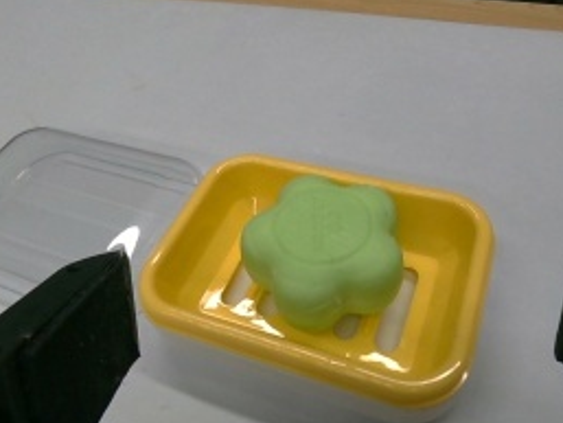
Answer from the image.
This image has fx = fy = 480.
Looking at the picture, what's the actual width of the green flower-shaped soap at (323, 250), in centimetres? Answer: 6.4
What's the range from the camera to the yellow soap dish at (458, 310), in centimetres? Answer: 17.1
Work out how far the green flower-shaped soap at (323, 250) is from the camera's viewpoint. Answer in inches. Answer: 6.9
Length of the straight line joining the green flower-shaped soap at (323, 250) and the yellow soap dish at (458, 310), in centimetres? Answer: 5.3
